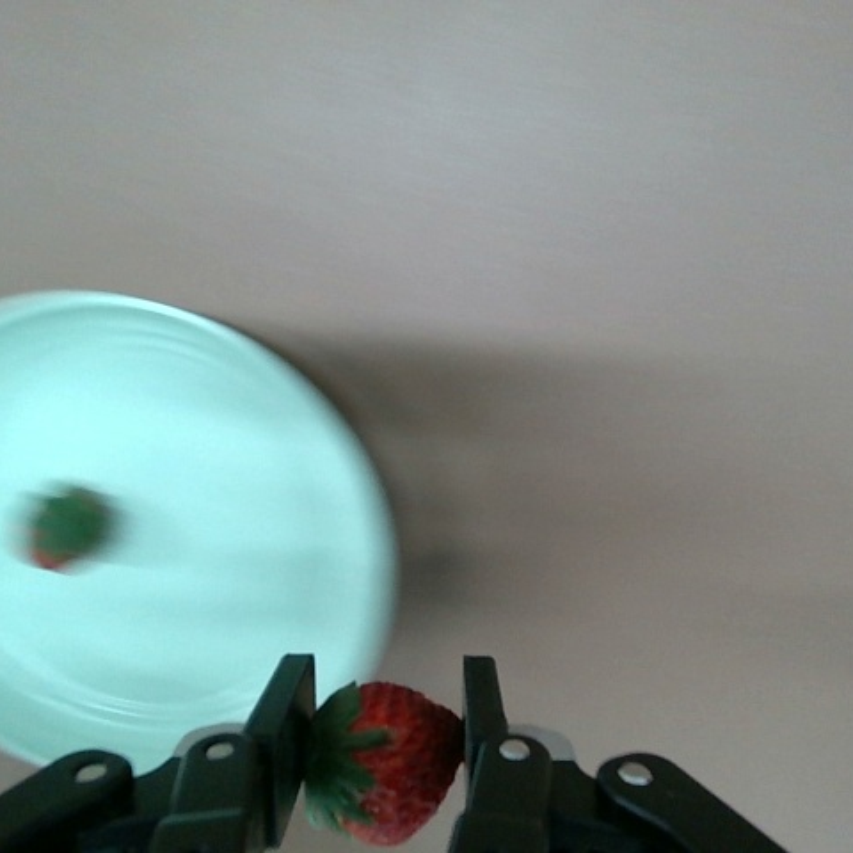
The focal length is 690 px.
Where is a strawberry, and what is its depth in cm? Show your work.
Position in the image: (384, 756)
Endpoints: (311, 737), (448, 787)
Apparent size = sqrt((448 - 311)^2 + (787 - 737)^2) = 146 px
Physical size: about 2.9 cm
Distance from the camera = focal length * physical size / apparent size = 690 * 2.9 / 146 = 13.7 cm
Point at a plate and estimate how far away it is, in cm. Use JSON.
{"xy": [247, 555], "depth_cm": 27.3}
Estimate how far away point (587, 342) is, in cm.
25.5
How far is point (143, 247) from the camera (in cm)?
24.9
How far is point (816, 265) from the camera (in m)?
0.25
